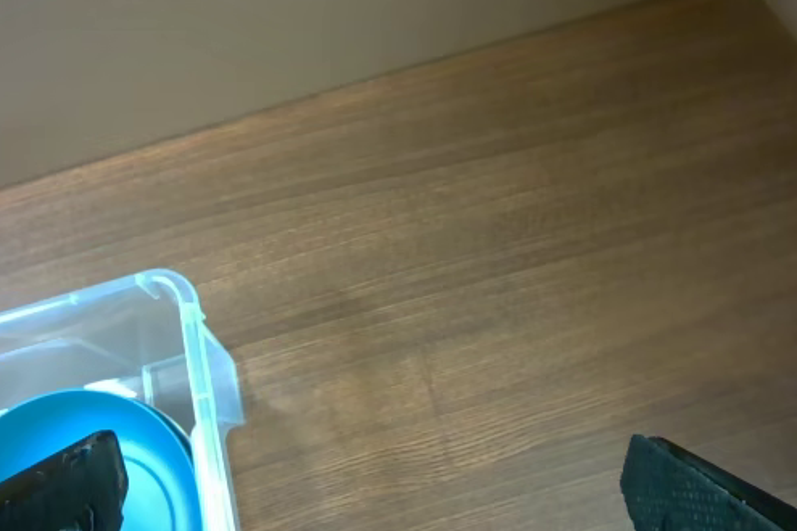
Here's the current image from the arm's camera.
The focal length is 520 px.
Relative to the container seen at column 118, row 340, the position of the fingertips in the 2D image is lower.
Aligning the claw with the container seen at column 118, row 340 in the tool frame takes 19.4 cm to the left and 13.2 cm down.
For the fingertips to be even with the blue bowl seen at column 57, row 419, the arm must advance 21.8 cm.
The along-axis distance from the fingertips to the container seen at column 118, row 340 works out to 24.4 cm.
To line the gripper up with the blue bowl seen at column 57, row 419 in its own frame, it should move 23.7 cm to the left and 18.2 cm down.
